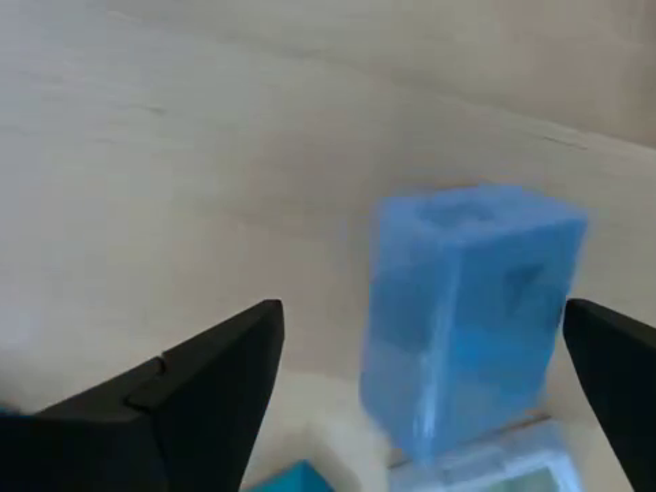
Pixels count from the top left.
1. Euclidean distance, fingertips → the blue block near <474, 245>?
approx 2.9 cm
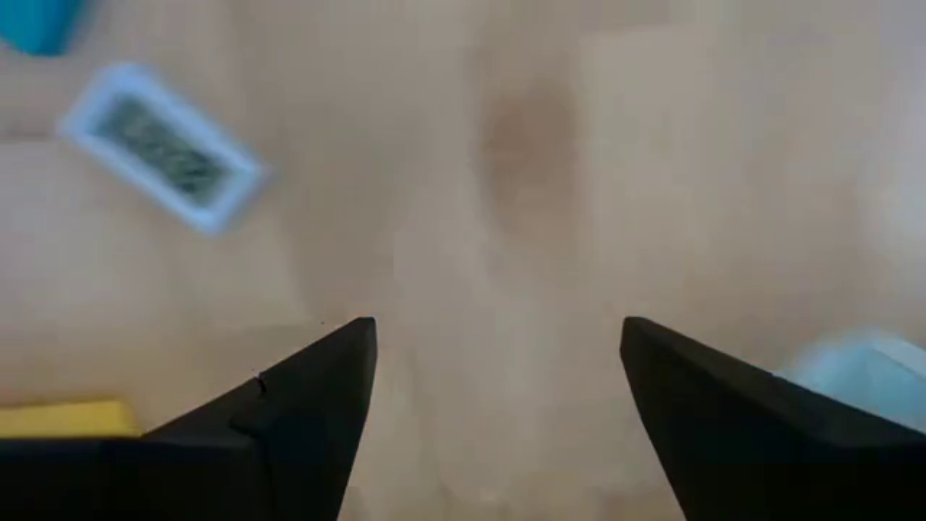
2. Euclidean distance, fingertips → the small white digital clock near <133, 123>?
approx 17.1 cm
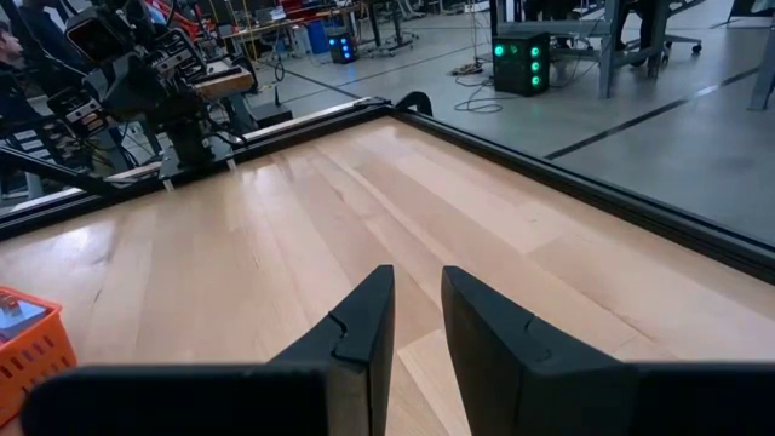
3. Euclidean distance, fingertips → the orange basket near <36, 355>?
approx 34.0 cm
